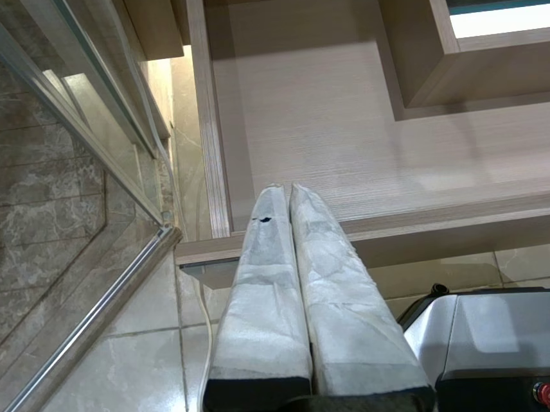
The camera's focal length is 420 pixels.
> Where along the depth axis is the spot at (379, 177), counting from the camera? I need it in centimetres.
The spot at (379, 177) sits about 54 centimetres away.
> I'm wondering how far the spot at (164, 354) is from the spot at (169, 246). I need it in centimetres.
approx 18 centimetres
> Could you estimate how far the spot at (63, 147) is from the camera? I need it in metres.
The camera is 0.73 metres from the spot at (63, 147).
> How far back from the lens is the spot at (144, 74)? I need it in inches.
I'd say 23 inches.
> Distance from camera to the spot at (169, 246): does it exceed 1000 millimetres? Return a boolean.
false
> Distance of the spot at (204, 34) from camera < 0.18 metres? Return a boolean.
false
